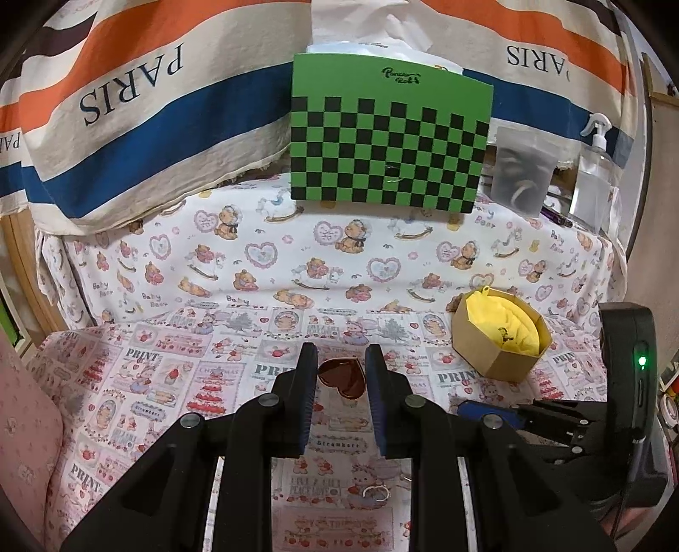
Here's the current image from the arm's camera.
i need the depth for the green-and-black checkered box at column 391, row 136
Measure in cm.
18
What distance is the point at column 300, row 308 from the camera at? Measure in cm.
31
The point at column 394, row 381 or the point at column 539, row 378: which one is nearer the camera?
point at column 394, row 381
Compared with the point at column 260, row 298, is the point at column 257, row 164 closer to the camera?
Yes
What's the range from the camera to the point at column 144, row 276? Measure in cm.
27
